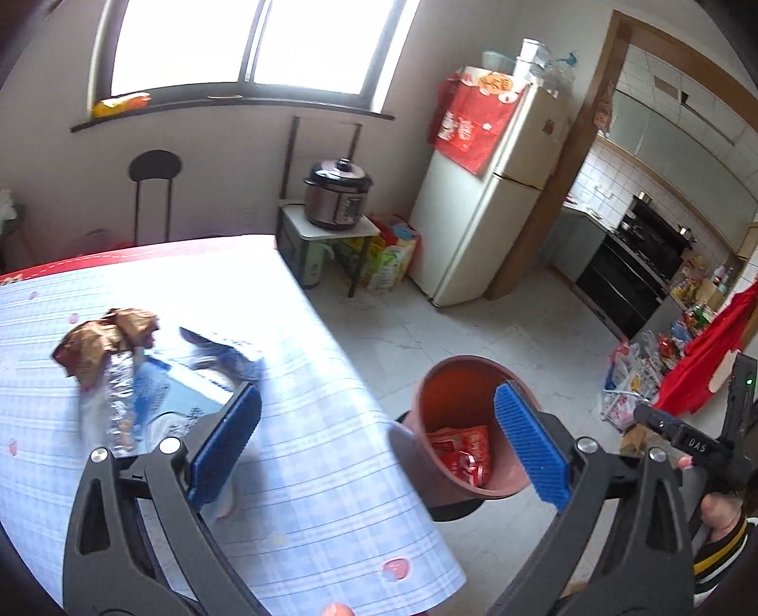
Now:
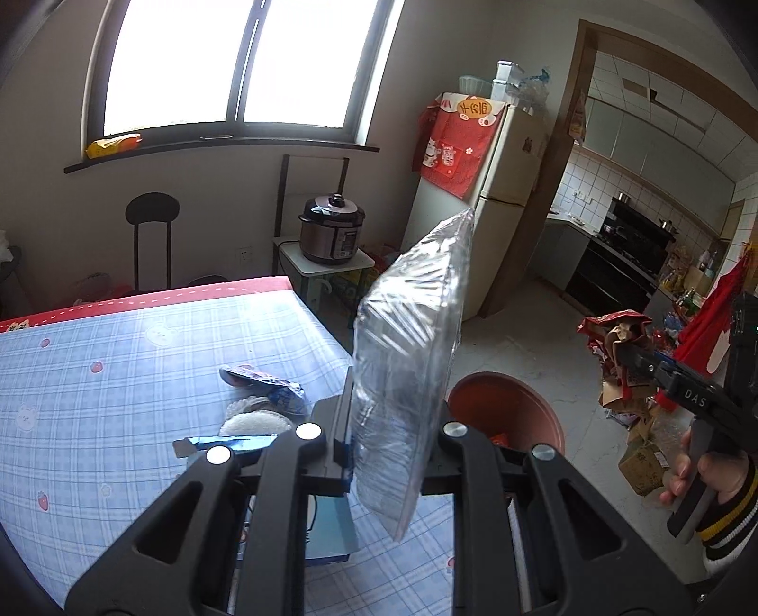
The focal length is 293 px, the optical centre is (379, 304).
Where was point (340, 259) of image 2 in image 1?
[343, 225]
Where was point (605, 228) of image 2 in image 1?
[623, 225]
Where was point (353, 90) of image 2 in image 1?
[371, 57]
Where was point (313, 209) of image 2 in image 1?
[318, 172]
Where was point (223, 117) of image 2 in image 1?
[234, 78]
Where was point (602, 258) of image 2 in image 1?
[617, 256]
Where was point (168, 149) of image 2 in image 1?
[175, 108]
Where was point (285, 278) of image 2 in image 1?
[272, 238]
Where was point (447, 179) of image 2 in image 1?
[462, 153]
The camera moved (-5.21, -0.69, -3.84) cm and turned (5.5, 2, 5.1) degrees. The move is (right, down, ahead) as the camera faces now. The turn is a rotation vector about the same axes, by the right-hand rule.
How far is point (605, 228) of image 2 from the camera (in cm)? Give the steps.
In image 1: (623, 225)
Lens distortion: too large to triangulate
Estimated depth ≈ 246.3 cm
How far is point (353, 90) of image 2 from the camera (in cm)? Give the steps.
In image 1: (371, 57)
Lens distortion: too large to triangulate
Estimated depth ≈ 131.7 cm
